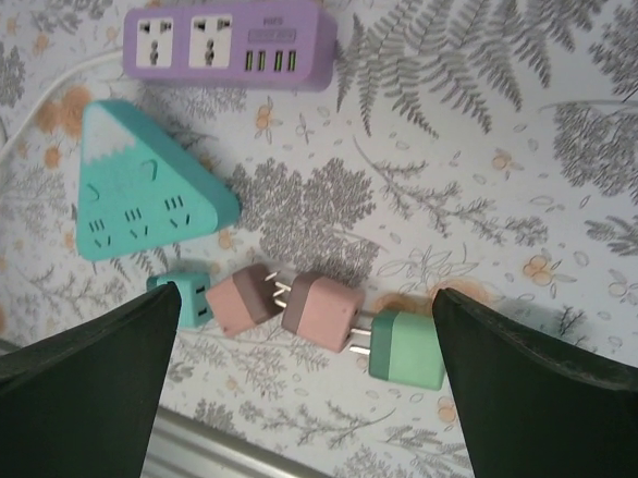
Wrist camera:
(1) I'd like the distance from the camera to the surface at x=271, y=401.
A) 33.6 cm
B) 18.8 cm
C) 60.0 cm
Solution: A
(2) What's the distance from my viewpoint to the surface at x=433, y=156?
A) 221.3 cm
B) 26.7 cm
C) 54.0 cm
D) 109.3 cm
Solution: B
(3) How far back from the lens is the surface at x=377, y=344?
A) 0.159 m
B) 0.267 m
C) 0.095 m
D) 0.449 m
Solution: B
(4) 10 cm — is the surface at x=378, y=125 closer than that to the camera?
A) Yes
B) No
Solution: B
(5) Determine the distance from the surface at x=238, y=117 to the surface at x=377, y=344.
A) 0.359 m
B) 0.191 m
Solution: B
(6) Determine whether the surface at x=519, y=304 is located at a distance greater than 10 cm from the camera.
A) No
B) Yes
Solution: B
